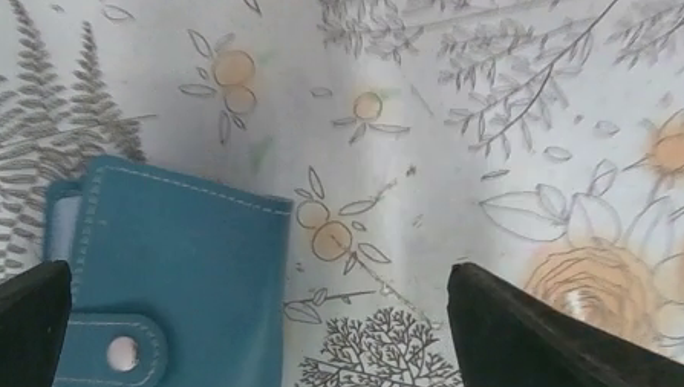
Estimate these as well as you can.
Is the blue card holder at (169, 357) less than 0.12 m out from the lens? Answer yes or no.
No
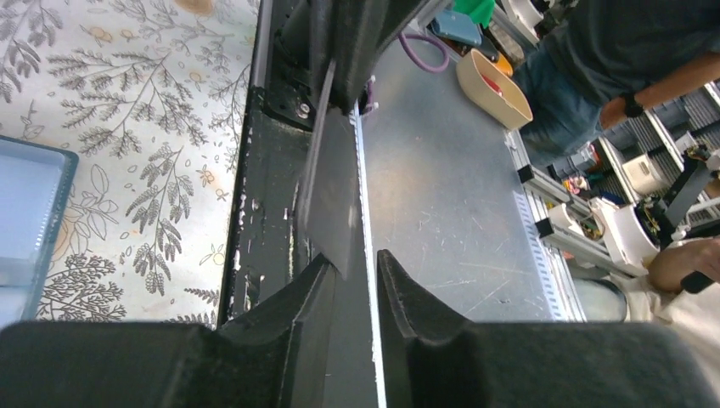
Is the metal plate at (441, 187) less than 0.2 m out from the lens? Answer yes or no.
No
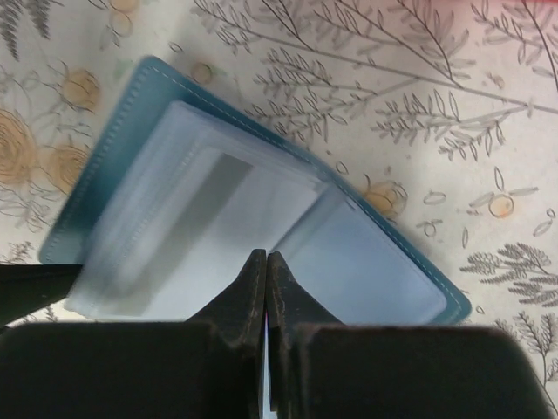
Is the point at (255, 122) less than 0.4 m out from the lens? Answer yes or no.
Yes
